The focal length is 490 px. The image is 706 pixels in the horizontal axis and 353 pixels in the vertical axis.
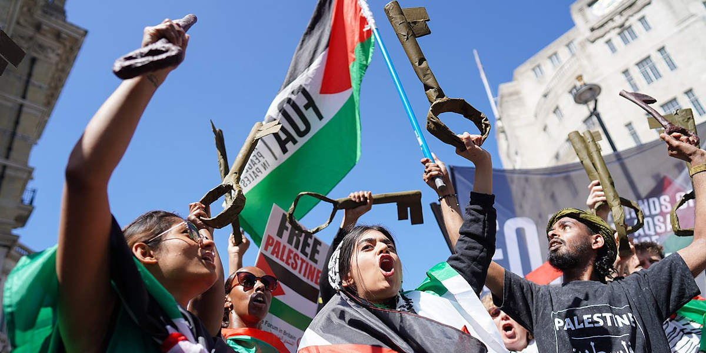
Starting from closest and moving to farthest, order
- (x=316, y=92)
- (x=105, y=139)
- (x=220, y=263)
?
(x=105, y=139), (x=220, y=263), (x=316, y=92)

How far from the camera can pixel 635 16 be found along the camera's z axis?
31.3 m

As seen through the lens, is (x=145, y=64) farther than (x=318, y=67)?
No

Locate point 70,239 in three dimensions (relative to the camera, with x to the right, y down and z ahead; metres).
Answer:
(-0.66, 0.15, 1.15)

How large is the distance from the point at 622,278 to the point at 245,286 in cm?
233

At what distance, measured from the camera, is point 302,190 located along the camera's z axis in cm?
480

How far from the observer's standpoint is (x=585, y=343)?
93.3 inches

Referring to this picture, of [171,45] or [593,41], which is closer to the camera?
[171,45]

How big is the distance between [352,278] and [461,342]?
2.02 ft

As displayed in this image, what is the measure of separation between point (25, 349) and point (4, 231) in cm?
2430

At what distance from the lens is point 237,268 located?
3.68 meters

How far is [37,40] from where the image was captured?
23.0 m

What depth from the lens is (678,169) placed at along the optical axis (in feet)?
21.2

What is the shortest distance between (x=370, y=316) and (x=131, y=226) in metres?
0.95

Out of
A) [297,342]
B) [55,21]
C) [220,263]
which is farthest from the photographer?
[55,21]

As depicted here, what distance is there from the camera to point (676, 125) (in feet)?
10.7

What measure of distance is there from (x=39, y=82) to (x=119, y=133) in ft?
87.6

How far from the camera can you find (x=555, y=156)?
36781 millimetres

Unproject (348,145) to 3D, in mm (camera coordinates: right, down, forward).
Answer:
(-44, -317, 4969)

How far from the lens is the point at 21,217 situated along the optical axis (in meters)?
22.5

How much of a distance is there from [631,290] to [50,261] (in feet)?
8.32

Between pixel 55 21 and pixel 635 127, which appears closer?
pixel 55 21

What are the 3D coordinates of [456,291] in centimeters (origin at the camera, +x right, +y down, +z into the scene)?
(45, 50, 214)
